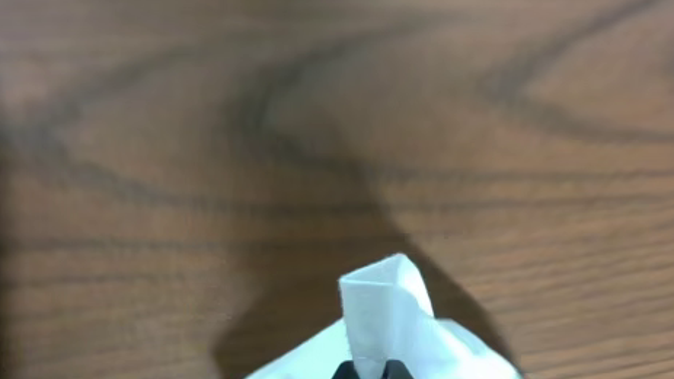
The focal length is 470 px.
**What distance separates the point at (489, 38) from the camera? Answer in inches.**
8.4 in.

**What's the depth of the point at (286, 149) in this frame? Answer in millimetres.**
203 mm.

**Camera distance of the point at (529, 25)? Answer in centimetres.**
21.6 cm.

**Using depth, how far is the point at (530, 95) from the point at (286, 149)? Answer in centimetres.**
11.2 cm.

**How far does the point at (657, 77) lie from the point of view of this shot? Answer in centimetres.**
21.3 cm.

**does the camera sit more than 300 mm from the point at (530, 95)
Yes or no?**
No.

